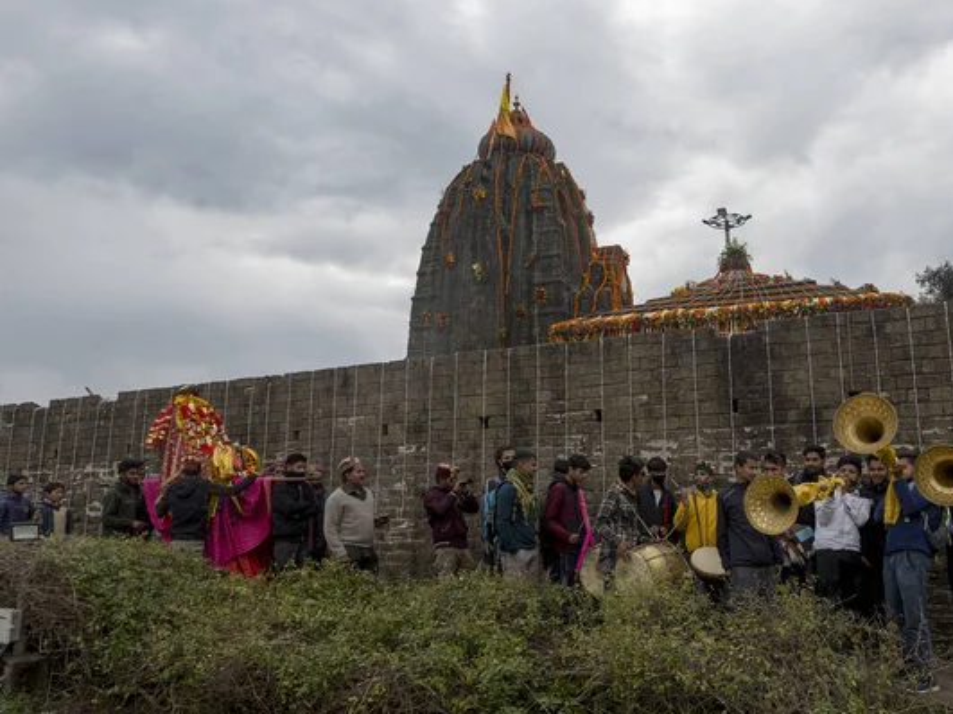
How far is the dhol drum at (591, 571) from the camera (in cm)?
620.7
